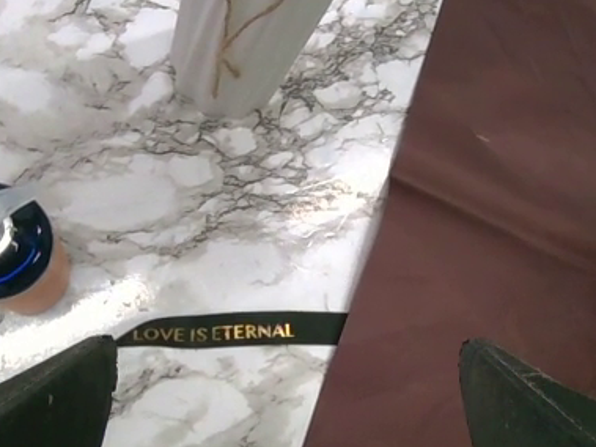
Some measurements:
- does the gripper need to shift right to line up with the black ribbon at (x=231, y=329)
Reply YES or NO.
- NO
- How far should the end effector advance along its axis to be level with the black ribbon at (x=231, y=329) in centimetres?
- 17.3cm
